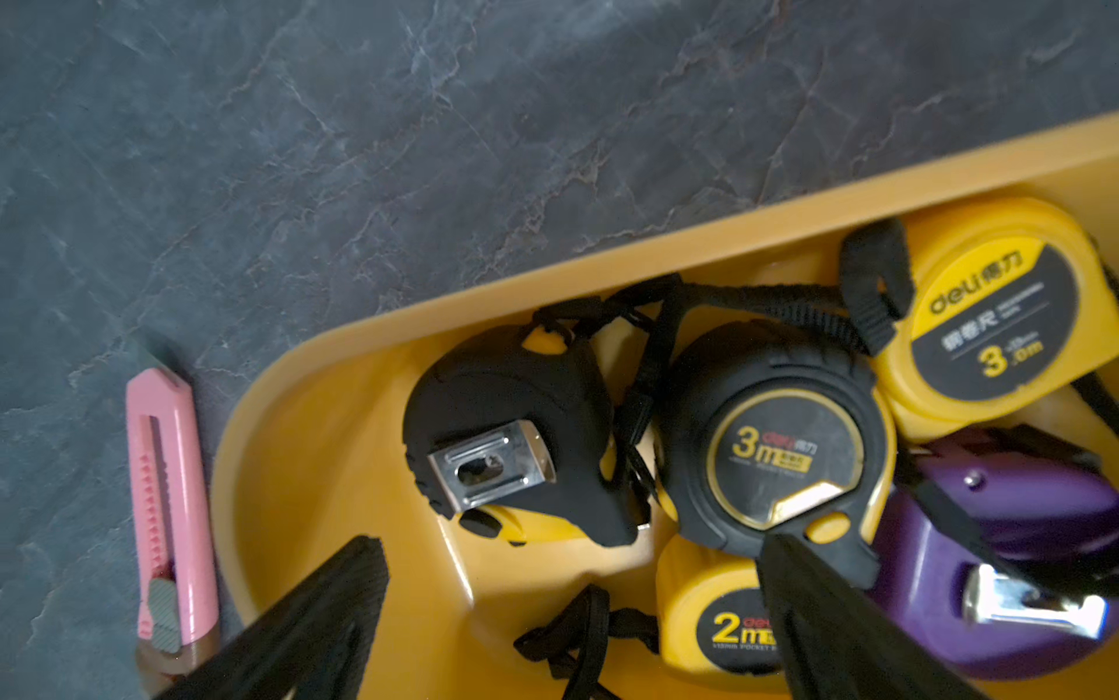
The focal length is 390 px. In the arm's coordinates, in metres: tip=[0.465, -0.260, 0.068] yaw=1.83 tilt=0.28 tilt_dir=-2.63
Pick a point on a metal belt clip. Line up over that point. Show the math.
Metal belt clip: at (514, 436)
Where the gripper would land: (566, 526)
Error right in the picture ≈ -0.014 m
Error up in the picture ≈ 0.025 m
Picture right, in the arm's axes = (cos(yaw), sin(yaw)) = (cos(1.83), sin(1.83)) = (-0.256, 0.967)
Picture up, in the arm's axes = (-sin(yaw), cos(yaw)) = (-0.967, -0.256)
Move = error right × picture right + error up × picture up = -0.014 × (-0.256, 0.967) + 0.025 × (-0.967, -0.256) = (-0.021, -0.020) m
Target = tip + move = (0.465, -0.260) + (-0.021, -0.020) = (0.444, -0.280) m
Length of the move = √((-0.021)² + (-0.020)²) = 0.029 m
Lined up before moving (within 0.02 m)? 0.029 ≥ 0.02, so no
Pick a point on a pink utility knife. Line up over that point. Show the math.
Pink utility knife: at (169, 503)
Where the gripper would land: (566, 526)
Error right in the picture ≈ -0.157 m
Error up in the picture ≈ -0.018 m, ignoring height (the point only appears above the landing spot because of the viewpoint)
Picture right, in the arm's axes = (cos(yaw), sin(yaw)) = (cos(1.83), sin(1.83)) = (-0.256, 0.967)
Picture up, in the arm's axes = (-sin(yaw), cos(yaw)) = (-0.967, -0.256)
Move = error right × picture right + error up × picture up = -0.157 × (-0.256, 0.967) + (-0.018) × (-0.967, -0.256) = (0.058, -0.147) m
Target = tip + move = (0.465, -0.260) + (0.058, -0.147) = (0.523, -0.407) m
Length of the move = √(0.058² + (-0.147)²) = 0.158 m
Lined up before moving (within 0.02 m)? 0.158 ≥ 0.02, so no
